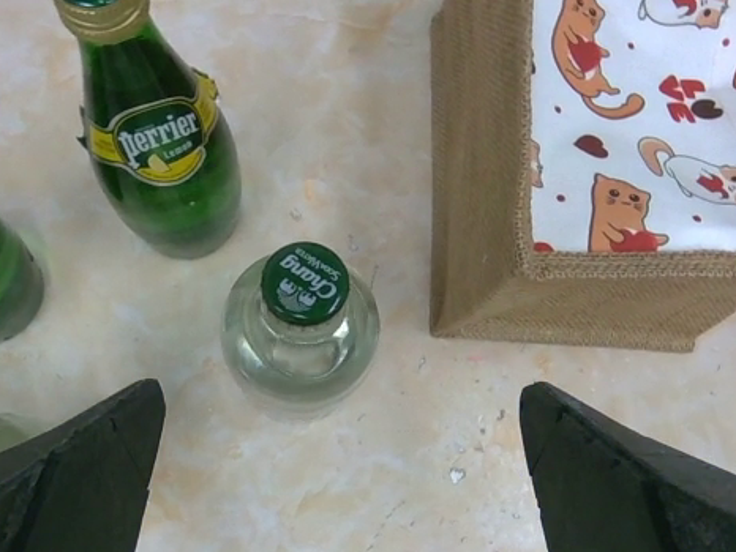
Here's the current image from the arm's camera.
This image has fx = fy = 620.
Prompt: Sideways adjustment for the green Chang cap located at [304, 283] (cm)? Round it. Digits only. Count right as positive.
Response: -1

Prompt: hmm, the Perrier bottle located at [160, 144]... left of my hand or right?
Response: left

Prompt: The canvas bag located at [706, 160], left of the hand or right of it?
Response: right

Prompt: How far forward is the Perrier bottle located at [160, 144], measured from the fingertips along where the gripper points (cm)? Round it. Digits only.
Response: 13

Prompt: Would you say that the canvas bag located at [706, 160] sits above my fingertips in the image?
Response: yes

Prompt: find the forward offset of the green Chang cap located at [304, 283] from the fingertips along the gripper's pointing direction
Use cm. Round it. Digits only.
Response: 5

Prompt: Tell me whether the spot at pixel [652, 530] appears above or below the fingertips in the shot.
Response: below

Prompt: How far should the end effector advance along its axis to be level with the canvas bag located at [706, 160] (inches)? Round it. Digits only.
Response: 6

